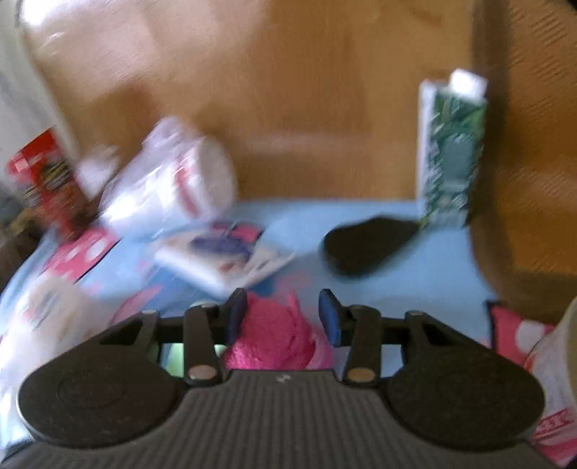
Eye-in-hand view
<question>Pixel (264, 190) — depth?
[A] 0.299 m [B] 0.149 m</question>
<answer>A</answer>
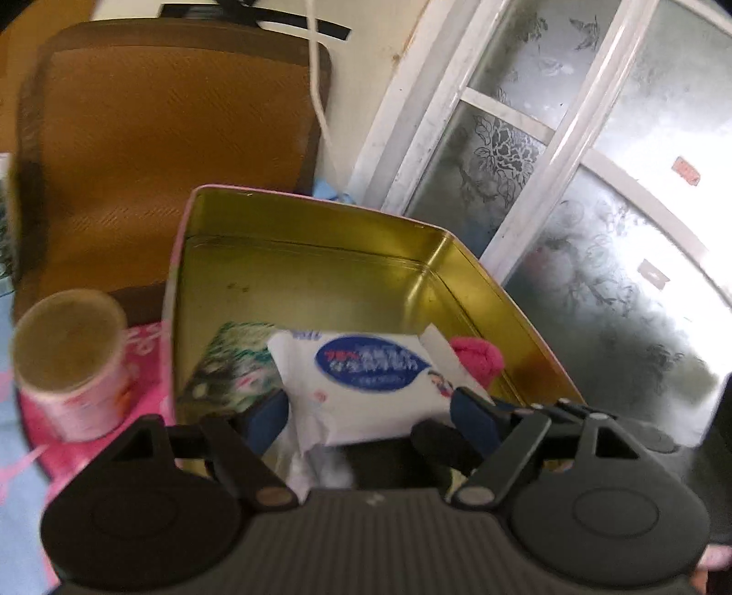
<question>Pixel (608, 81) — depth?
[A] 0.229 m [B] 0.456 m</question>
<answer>A</answer>
